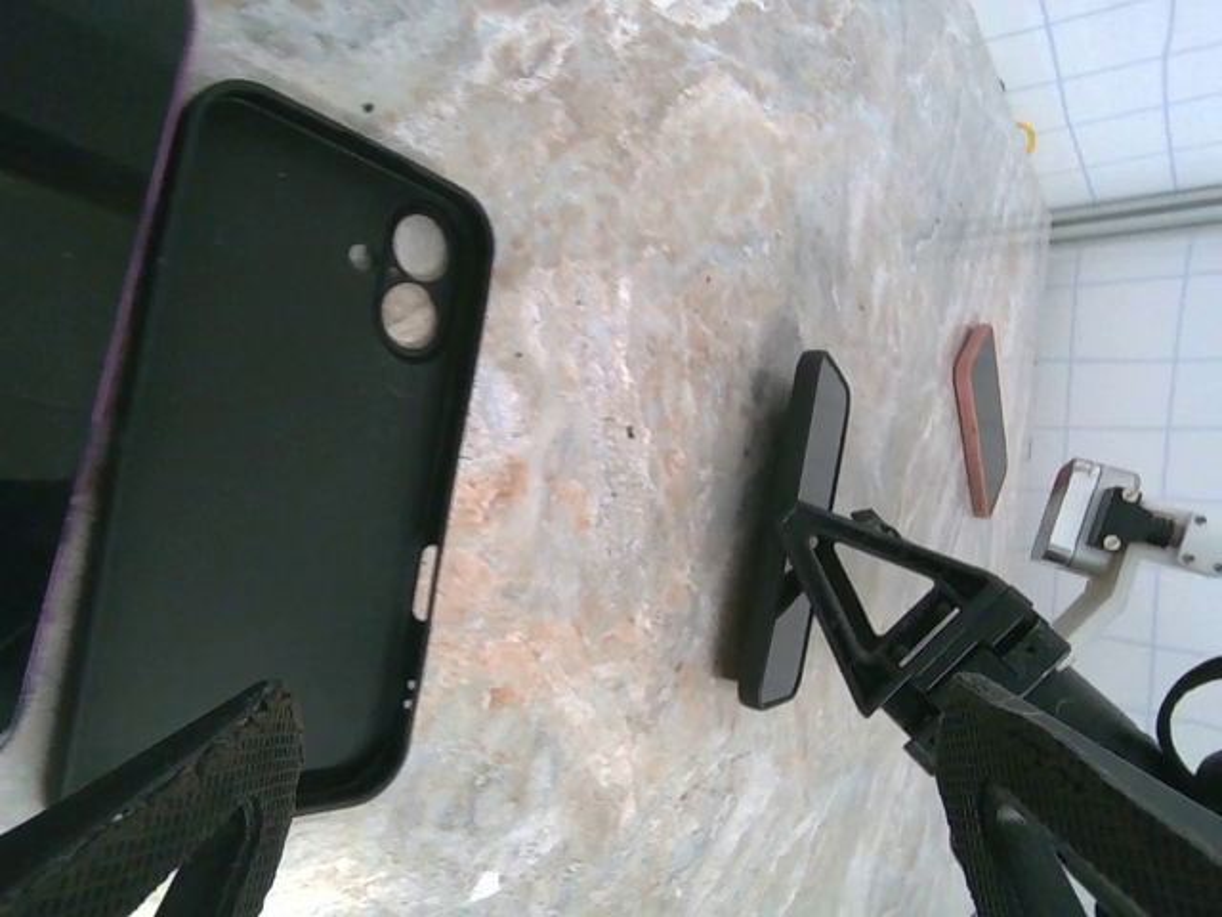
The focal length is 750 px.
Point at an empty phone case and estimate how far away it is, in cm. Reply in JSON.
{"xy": [268, 478], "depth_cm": 15.7}
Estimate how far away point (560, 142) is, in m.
0.225
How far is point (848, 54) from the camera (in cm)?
38.1
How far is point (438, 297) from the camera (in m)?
0.191
